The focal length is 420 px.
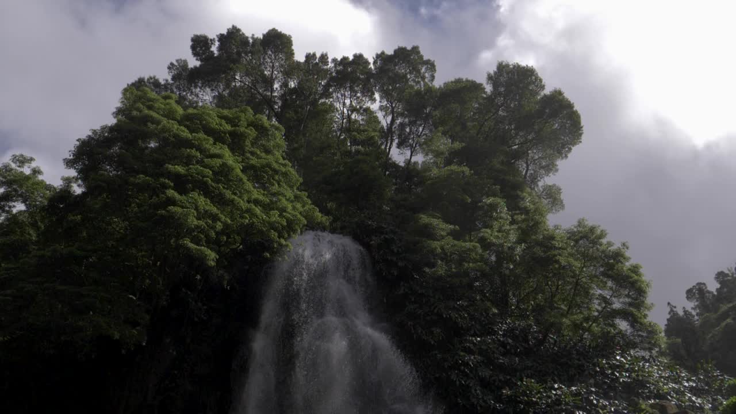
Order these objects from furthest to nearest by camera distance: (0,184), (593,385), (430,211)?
(430,211) > (0,184) > (593,385)

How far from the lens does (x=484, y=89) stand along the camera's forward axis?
30.3 m

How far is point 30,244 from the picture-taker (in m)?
16.4

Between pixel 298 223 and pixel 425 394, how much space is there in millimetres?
7602

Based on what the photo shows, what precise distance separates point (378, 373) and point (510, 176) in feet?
57.1

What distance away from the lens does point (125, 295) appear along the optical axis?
1216 centimetres

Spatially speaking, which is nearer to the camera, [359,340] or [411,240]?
[359,340]

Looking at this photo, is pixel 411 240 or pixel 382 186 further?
pixel 382 186

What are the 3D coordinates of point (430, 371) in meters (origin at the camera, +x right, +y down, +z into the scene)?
(2.32, 6.05, 15.43)

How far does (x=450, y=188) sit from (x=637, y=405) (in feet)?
40.8

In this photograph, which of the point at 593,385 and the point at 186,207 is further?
the point at 593,385

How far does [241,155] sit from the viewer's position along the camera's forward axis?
14.9m

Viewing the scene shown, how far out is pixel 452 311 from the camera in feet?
56.2

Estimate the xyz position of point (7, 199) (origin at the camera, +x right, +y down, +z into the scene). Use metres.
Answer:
(-14.47, -0.31, 16.78)

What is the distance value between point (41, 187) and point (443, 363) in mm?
17631

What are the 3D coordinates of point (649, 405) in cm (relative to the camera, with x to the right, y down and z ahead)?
(859, 607, 1277)

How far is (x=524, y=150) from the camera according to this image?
32.3 meters

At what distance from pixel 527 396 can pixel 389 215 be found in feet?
38.5

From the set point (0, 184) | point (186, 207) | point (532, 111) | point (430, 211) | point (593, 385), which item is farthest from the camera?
point (532, 111)

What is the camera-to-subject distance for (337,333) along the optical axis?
49.8 feet

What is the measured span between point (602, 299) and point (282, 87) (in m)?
23.5

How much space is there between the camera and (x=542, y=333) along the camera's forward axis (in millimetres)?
16953

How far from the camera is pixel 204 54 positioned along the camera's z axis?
28.9m
